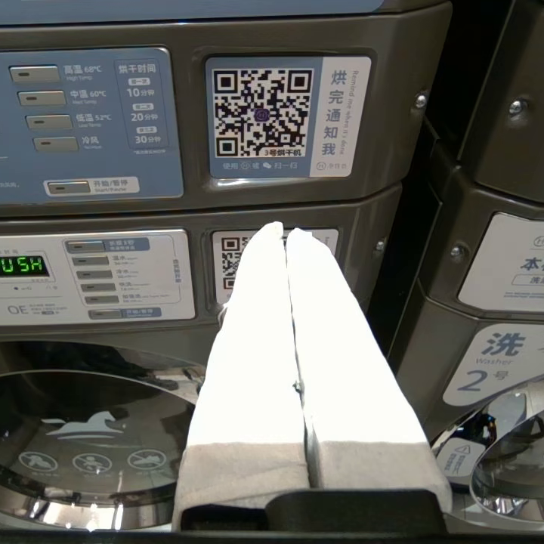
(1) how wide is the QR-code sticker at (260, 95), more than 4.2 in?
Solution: No
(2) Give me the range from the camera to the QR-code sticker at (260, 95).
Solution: It's roughly 30.5 cm from the lens.
